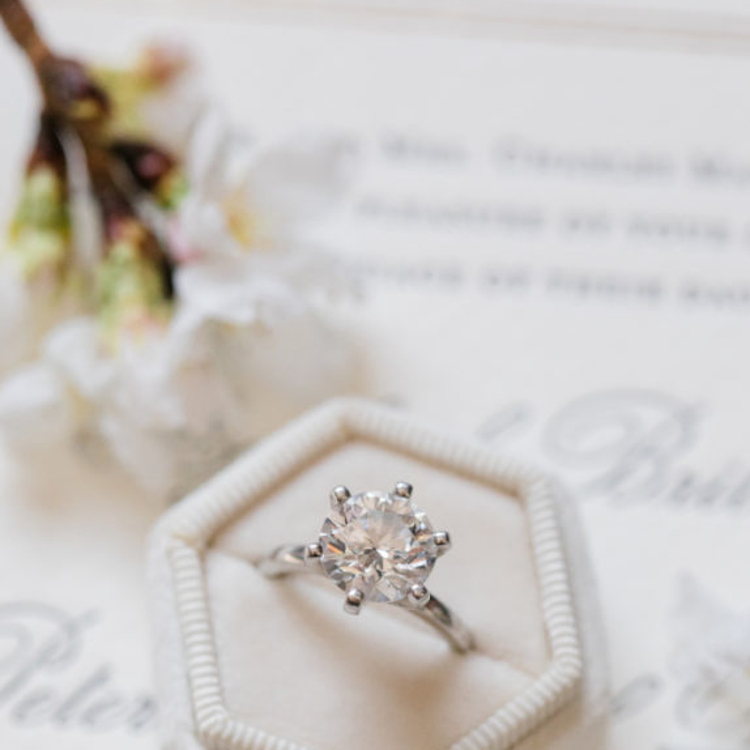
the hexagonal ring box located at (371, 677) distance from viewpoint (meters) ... 0.227
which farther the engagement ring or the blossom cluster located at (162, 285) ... blossom cluster
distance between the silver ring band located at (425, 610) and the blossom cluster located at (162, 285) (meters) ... 0.064
